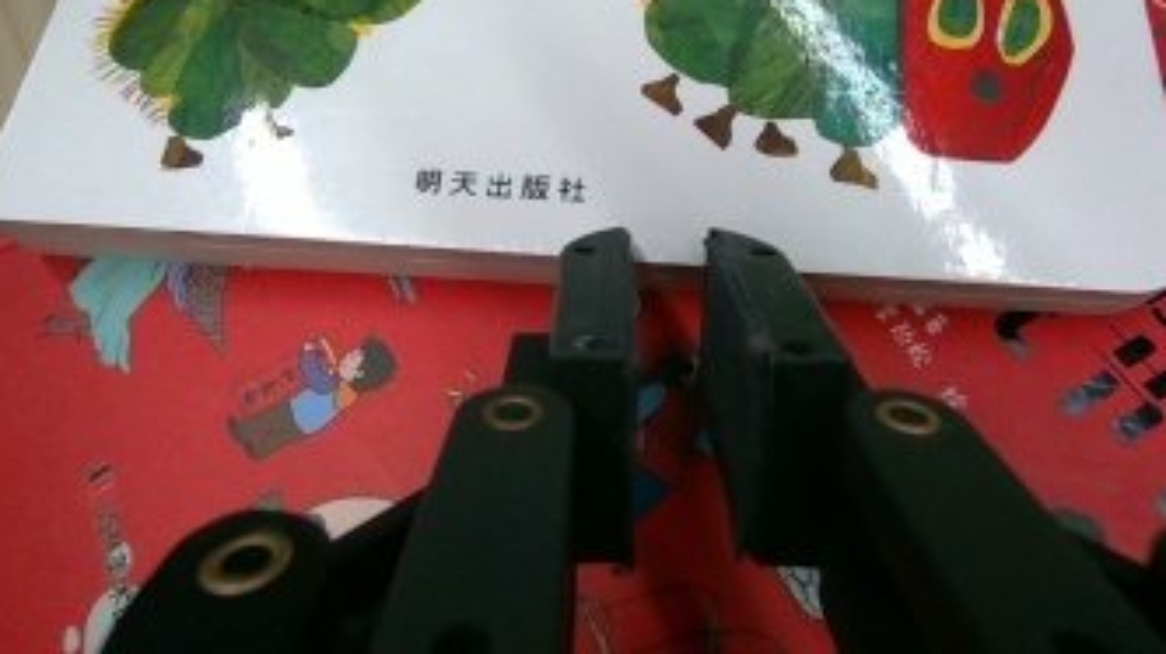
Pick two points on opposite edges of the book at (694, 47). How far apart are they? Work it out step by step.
True size ≈ 16.4 cm
Endpoints: (55, 20), (1157, 68)
Size in pixels = √((1157 − 55)² + (68 − 20)²) = 1103 px
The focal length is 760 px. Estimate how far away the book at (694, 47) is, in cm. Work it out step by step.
Depth = focal length × true size ÷ size in pixels = 760 × 16.4 ÷ 1103 = 11.3 cm
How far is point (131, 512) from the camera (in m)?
0.107
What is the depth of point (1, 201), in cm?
10.2
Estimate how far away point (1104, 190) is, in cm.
9.4
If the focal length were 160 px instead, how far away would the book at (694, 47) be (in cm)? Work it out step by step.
Depth = focal length × true size ÷ size in pixels = 160 × 16.4 ÷ 1103 = 2.4 cm
